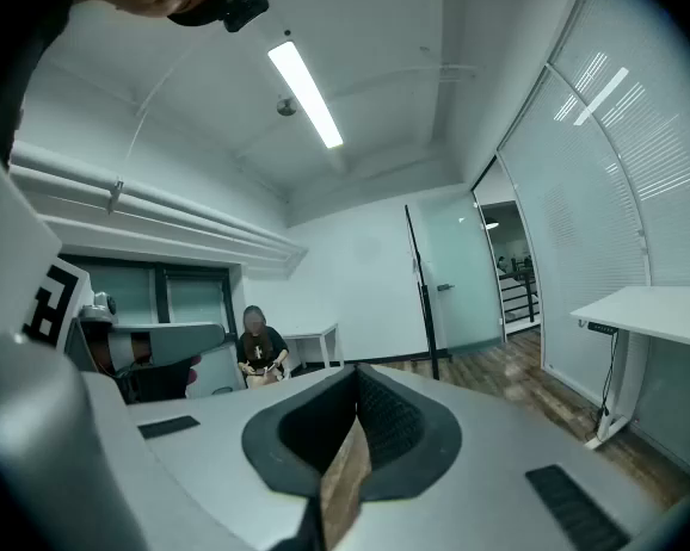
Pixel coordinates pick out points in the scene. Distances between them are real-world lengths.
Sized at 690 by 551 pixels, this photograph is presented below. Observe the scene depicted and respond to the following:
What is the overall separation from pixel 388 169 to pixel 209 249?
2874 mm

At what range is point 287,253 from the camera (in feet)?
10.069

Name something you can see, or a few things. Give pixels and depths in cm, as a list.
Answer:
- whiteboard (423, 291): 111.7 cm

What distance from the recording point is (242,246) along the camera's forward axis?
227.1 centimetres

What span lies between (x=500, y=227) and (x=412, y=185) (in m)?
1.530

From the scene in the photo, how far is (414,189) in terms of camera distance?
2.578m

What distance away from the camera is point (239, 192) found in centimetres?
226.4

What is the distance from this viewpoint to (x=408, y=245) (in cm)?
252.6

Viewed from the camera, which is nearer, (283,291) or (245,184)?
(245,184)

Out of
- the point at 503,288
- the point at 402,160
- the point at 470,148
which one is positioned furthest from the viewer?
the point at 402,160

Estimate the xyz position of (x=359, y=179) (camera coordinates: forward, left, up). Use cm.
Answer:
(288.0, -24.3, 165.0)

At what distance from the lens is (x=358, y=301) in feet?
9.011

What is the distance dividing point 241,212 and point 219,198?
384 mm

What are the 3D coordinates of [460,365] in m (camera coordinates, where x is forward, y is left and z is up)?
(1.905, -1.452, -1.152)

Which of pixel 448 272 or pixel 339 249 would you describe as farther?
pixel 339 249

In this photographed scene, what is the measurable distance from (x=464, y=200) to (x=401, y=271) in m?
1.453

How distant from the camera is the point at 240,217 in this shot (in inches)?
88.39

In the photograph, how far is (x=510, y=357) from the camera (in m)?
1.614
